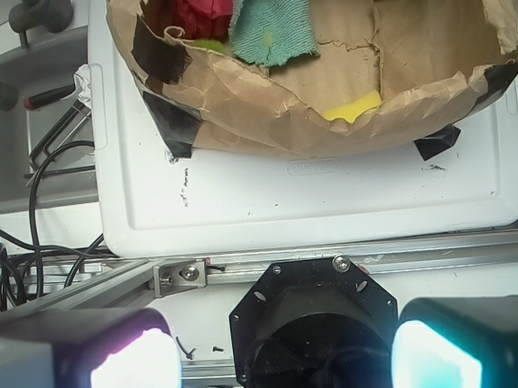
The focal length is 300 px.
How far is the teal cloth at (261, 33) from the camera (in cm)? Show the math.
Real size ≈ 7.3 cm
Opposite edges: (229, 33), (313, 33)
Size in the image = 313 - 229 = 84 px
Depth = focal length × real size / size in the image = 300 × 7.3 / 84 = 26.1 cm
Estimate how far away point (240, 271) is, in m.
0.29
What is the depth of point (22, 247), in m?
0.33
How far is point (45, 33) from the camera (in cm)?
33.5
